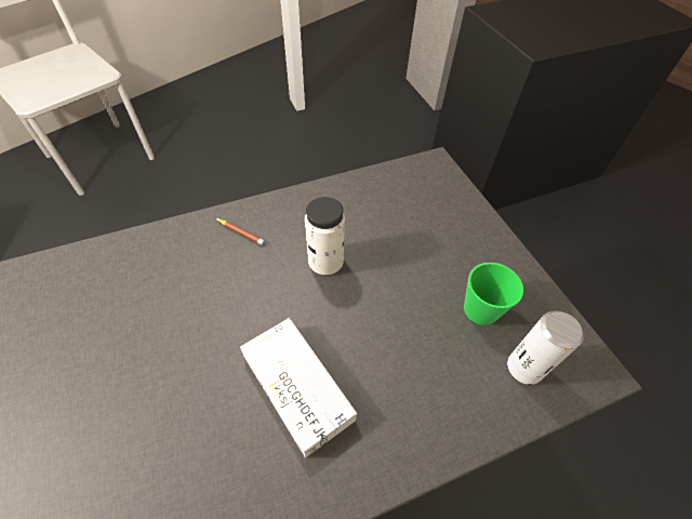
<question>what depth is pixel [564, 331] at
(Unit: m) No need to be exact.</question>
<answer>0.52 m, roughly.</answer>
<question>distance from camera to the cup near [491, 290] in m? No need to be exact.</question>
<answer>I'd say 0.69 m.</answer>
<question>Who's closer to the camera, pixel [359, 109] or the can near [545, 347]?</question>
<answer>Looks like the can near [545, 347].</answer>
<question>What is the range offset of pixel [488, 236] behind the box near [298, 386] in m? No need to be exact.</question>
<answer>It's 0.21 m deeper.</answer>
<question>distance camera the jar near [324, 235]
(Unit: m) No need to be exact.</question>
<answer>About 0.63 m.</answer>
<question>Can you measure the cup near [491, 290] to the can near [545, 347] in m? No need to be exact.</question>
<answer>Around 0.17 m.</answer>
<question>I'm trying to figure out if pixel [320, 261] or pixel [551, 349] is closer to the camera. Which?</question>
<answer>It looks like pixel [551, 349] is nearer.</answer>
